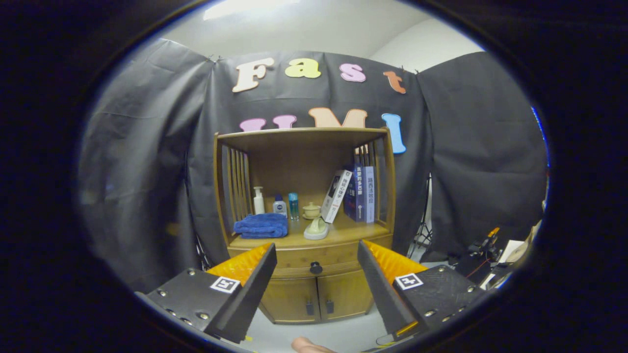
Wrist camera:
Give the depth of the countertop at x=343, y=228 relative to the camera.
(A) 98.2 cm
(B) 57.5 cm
(B)
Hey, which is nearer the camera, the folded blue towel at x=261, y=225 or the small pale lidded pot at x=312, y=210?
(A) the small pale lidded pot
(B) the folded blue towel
(B)
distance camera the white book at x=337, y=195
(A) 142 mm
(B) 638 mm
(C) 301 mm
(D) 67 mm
(B)
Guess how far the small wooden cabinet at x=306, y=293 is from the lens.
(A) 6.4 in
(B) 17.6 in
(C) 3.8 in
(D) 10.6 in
(B)
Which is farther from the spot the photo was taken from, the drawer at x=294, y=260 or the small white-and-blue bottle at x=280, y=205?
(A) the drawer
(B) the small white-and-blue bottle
(B)
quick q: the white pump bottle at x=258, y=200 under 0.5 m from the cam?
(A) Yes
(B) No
(B)
